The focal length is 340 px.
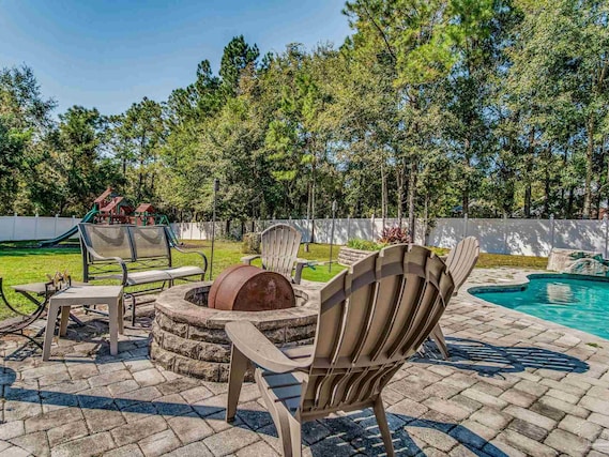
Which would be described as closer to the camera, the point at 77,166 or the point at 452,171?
the point at 452,171

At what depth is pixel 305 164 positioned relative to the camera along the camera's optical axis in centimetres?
1900

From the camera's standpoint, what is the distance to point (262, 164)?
19202mm

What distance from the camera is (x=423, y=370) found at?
281cm

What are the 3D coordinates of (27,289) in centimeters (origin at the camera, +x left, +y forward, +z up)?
(244, 294, -54)

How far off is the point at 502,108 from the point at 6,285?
53.8 ft

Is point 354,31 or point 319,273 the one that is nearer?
point 319,273

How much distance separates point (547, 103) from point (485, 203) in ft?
17.1

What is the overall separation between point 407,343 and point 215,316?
1.46 metres

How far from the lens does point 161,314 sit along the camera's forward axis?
273 centimetres

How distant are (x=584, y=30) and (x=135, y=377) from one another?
606 inches

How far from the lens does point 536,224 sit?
44.7 ft

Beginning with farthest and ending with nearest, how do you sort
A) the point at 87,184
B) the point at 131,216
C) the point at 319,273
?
the point at 87,184, the point at 131,216, the point at 319,273

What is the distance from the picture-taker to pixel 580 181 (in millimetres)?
14126

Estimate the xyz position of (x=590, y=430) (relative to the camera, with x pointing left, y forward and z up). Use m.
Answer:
(-1.64, 2.05, -1.17)

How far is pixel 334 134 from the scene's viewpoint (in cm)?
1534

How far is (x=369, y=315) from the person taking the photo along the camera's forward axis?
1.35m

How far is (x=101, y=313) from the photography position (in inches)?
141

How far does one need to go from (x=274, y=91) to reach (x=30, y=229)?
46.7 ft

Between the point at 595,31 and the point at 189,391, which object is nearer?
the point at 189,391

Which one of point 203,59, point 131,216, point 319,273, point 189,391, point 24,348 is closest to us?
point 189,391

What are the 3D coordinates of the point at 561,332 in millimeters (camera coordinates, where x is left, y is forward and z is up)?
(-2956, 4092, -1196)

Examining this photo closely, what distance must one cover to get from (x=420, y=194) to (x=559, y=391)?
1533cm
